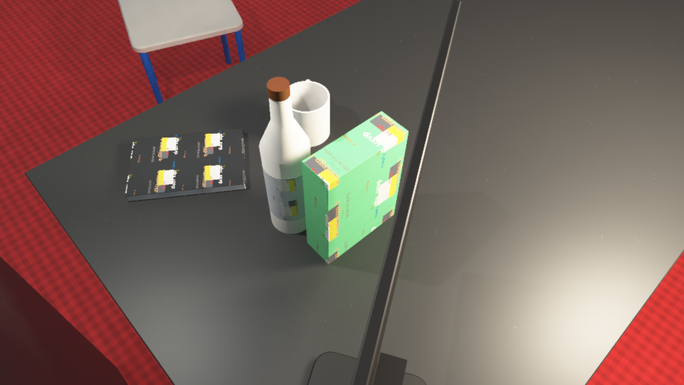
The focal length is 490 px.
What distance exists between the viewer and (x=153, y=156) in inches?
36.77

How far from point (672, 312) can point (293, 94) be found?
1595 mm

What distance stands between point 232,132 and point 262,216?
20.8cm

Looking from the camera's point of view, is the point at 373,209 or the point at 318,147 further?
the point at 318,147

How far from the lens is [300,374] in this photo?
2.316 feet

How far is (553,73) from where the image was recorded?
1.139 metres

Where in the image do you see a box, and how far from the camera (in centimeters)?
(353,185), 69.9 centimeters

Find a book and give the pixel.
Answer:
(186, 165)

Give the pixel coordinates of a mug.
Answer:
(309,101)

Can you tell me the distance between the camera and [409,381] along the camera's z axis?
2.273 ft

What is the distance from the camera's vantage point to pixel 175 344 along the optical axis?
0.730 m

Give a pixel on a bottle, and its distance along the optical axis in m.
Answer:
(284, 160), 0.704 m

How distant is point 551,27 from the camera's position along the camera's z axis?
4.110ft

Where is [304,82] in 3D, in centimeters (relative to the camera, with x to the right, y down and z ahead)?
(-7.3, -21.6, 96.3)

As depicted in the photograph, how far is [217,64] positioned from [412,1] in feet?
4.831

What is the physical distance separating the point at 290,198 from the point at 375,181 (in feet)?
0.456

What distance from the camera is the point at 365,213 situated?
791 mm

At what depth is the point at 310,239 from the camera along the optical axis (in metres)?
0.821

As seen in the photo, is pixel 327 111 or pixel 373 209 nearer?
pixel 373 209

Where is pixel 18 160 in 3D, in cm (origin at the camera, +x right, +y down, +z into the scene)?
(-139.1, -13.6, 209.6)

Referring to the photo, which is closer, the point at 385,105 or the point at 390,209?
the point at 390,209
